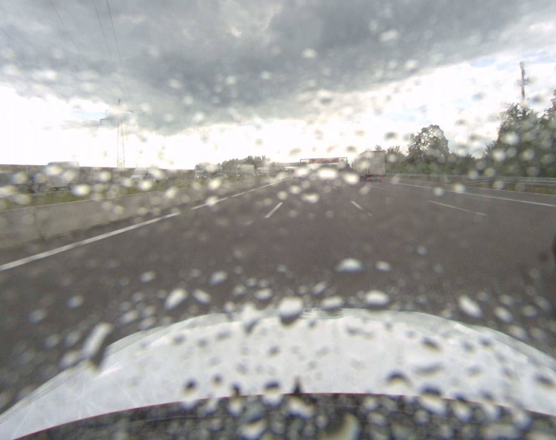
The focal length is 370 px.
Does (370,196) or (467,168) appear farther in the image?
(467,168)

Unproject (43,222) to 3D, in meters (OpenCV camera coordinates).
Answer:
(-5.64, 0.01, 9.58)

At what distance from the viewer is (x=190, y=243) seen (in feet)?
27.8

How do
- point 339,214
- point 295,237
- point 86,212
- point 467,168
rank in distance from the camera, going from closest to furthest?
point 295,237
point 86,212
point 339,214
point 467,168

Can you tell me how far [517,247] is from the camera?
6674 millimetres

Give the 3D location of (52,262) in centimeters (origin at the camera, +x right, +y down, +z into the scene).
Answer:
(-394, 69, 706)

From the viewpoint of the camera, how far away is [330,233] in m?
8.83

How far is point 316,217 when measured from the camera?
40.2 ft

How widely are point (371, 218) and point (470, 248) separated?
469cm

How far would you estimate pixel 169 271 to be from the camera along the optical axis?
6093 mm

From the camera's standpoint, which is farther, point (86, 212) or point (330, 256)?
point (86, 212)

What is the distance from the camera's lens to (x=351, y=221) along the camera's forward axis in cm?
1088

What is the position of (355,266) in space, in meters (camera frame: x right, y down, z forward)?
(1.23, 0.69, 5.87)

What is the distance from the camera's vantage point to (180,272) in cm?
605

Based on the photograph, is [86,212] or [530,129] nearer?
[86,212]

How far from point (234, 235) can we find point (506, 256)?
18.7 feet

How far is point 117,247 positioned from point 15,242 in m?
2.27

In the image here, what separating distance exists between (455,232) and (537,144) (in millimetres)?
29094

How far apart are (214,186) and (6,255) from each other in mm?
17269

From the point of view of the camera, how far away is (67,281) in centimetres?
588

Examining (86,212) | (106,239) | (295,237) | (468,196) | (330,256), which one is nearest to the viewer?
(330,256)

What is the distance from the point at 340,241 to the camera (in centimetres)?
802

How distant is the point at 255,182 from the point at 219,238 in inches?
1280
